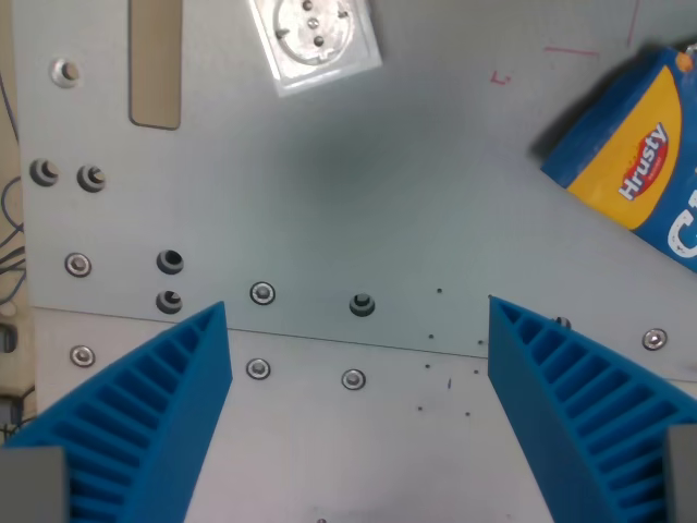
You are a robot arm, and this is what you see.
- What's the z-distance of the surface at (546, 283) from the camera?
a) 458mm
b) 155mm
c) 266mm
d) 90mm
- a) 458mm
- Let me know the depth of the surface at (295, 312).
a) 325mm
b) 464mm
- b) 464mm
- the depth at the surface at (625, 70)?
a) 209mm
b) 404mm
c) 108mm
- b) 404mm
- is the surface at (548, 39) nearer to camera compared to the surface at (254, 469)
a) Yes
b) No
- a) Yes
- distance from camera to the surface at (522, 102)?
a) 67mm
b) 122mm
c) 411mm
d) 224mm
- c) 411mm
